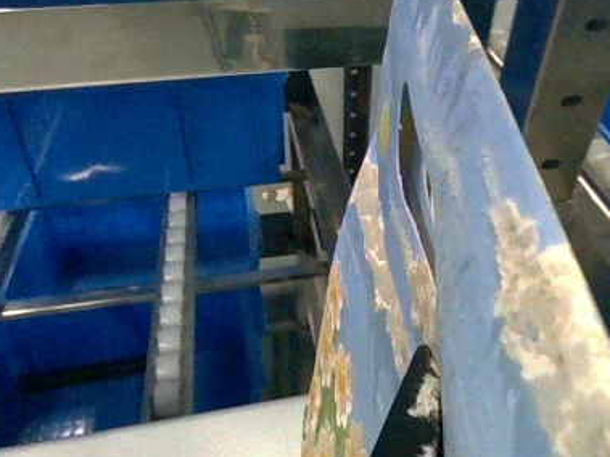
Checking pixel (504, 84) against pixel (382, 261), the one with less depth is pixel (382, 261).
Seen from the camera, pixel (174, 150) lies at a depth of 0.842 m.
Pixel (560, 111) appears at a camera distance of 0.356 m.
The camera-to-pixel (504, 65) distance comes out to 0.368 m.
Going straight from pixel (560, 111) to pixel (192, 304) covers 0.488 m.
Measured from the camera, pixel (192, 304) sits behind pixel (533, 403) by 0.671 m.
